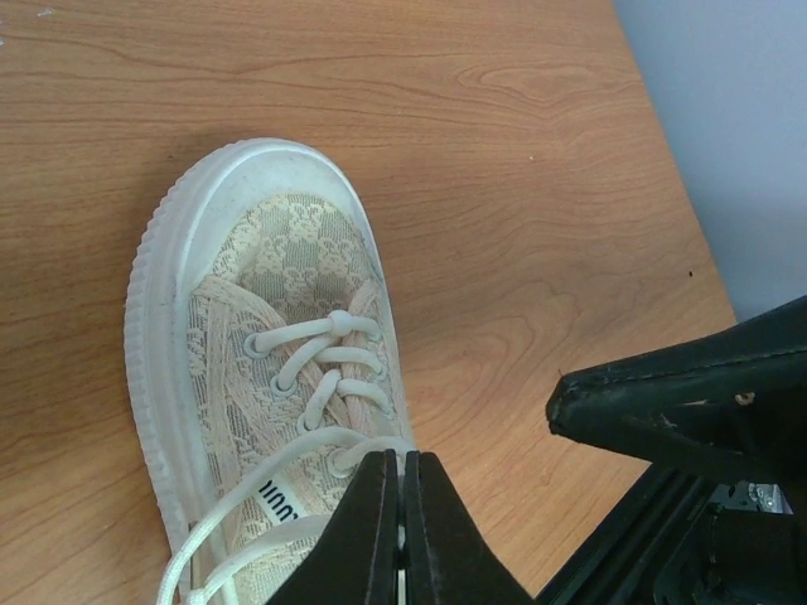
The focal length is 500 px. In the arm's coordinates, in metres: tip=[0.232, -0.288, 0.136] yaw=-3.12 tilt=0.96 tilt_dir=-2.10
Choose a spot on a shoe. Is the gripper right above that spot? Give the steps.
Shoe: pixel (265, 372)
Going straight down, the gripper lands at: (270, 480)
Error right in the picture ≈ 0.000 m
Error up in the picture ≈ 0.034 m
Picture right, in the arm's axes = (cos(yaw), sin(yaw)) = (cos(-3.12), sin(-3.12)) = (-1.000, -0.022)
Picture up, in the arm's axes = (-sin(yaw), cos(yaw)) = (0.022, -1.000)
Move = error right × picture right + error up × picture up = 0.000 × (-1.000, -0.022) + 0.034 × (0.022, -1.000) = (0.001, -0.034) m
New position = tip + move = (0.232, -0.288) + (0.001, -0.034) = (0.233, -0.322) m
Distance to move = √(0.001² + (-0.034)²) = 0.034 m
Lined up (within 0.02 m)? 0.034 ≥ 0.02, so no
